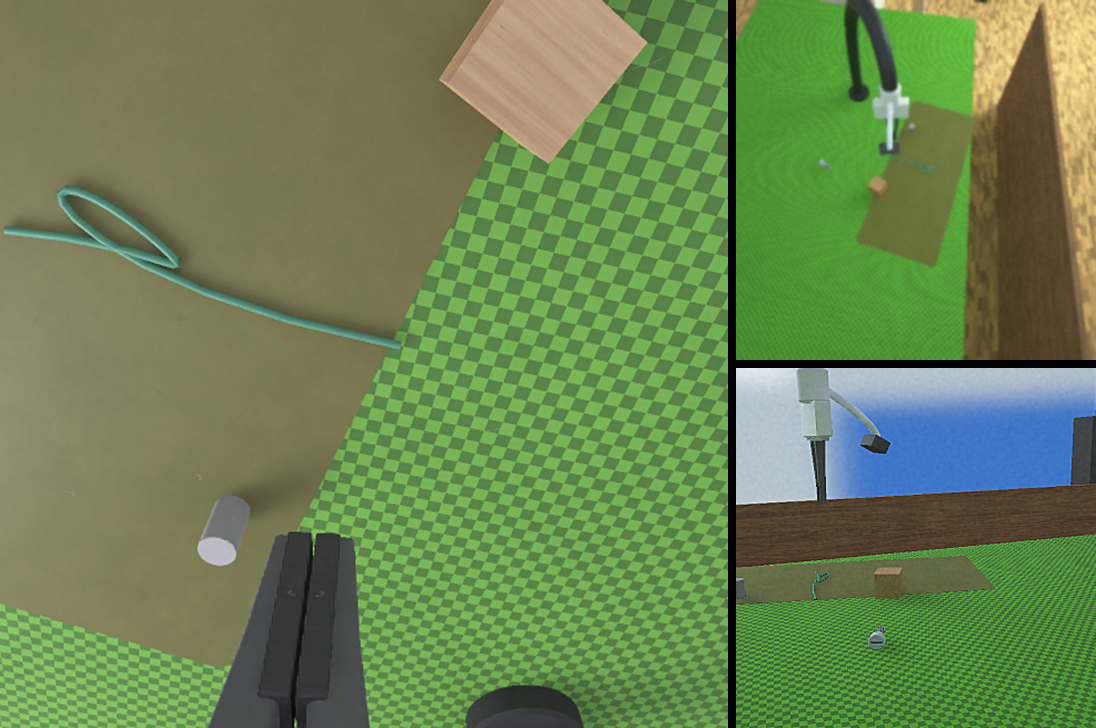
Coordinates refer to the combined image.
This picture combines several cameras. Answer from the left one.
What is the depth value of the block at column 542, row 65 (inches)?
7.6 inches
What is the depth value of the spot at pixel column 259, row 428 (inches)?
12.9 inches
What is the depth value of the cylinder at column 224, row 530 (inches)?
12.9 inches
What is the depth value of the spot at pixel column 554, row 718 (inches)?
16.3 inches
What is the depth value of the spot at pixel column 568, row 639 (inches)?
15.9 inches
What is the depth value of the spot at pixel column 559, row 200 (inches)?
10.3 inches
